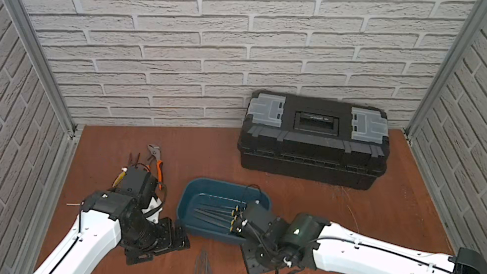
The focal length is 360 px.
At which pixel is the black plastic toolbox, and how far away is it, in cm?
(321, 141), 97.2 cm
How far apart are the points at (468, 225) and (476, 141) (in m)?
0.23
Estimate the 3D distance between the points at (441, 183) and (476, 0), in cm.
51.5
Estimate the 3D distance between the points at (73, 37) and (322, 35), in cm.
70.1
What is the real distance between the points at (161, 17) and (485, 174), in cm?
94.1
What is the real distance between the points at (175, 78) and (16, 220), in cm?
60.3
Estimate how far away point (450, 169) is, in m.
1.07
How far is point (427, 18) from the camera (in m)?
0.96
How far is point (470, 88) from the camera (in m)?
0.99
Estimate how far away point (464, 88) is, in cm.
101.1
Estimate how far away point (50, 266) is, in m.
0.47
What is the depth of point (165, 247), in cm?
71.4
